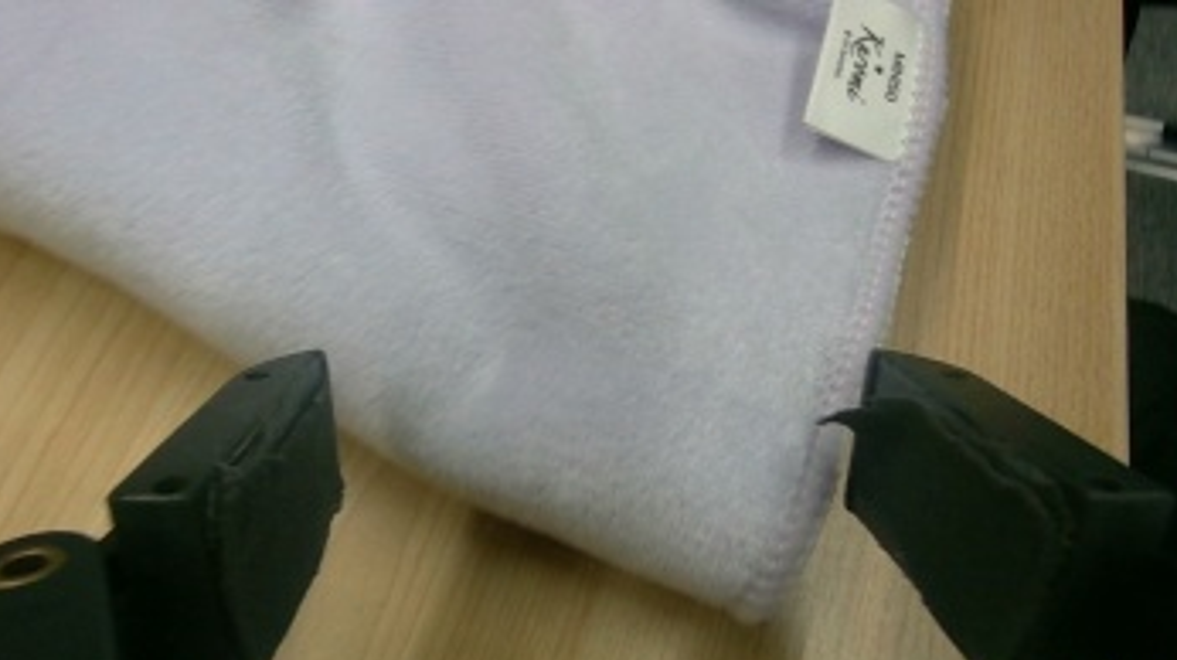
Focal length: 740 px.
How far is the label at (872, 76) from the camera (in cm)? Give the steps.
True size ≈ 2.1 cm
Opposite edges: (817, 62), (915, 88)
Apparent size = sqrt((915 - 817)^2 + (88 - 62)^2) = 101 px
Depth = focal length * true size / apparent size = 740 * 2.1 / 101 = 15.4 cm
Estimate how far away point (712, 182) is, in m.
0.141
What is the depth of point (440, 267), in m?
0.137
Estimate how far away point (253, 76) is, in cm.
14.6
